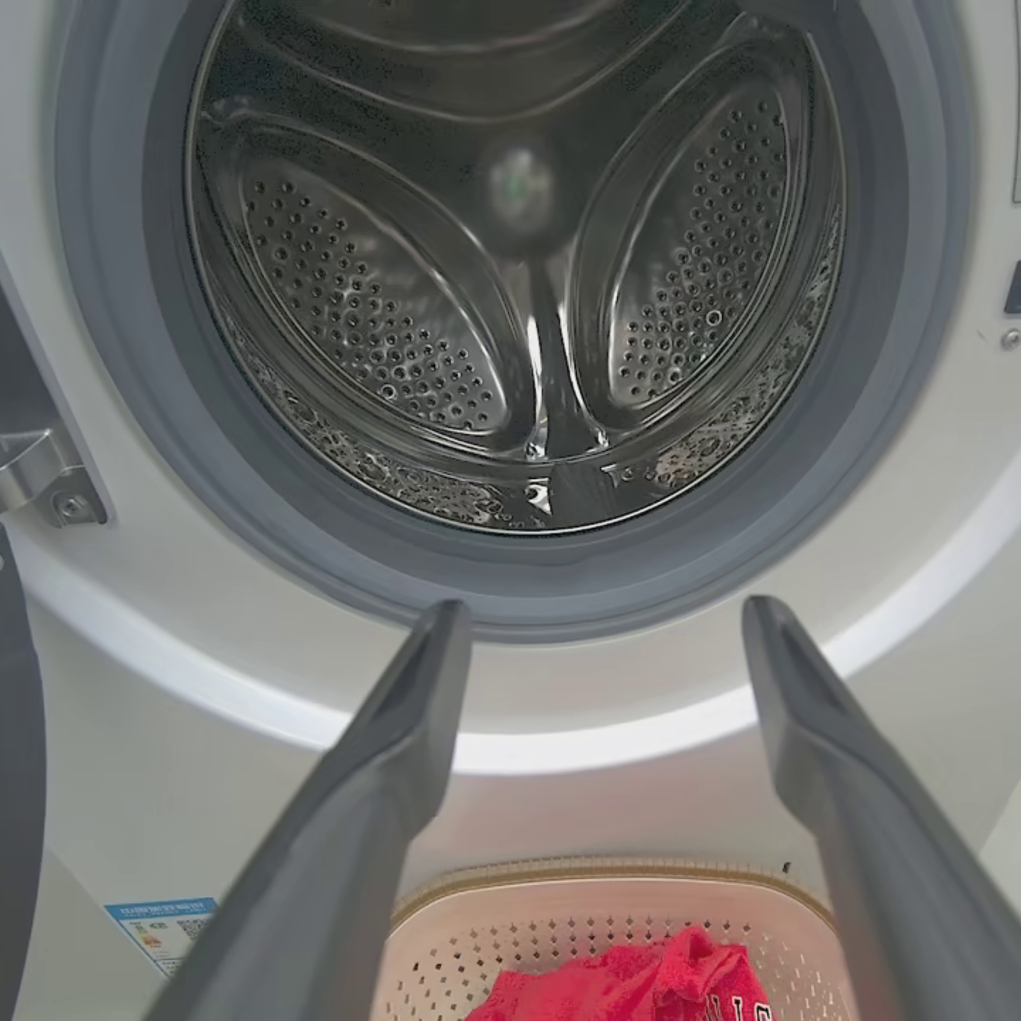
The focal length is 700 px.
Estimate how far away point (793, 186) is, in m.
0.254
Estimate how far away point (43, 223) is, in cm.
20.1
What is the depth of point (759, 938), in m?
0.320
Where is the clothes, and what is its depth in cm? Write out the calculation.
Location: (638, 983)
Endpoints: (501, 972), (755, 972)
Size in the image = 755 - 501 = 254 px
Actual size ~ 12.3 cm
Distance = focal length * actual size / size in the image = 700 * 12.3 / 254 = 33.9 cm
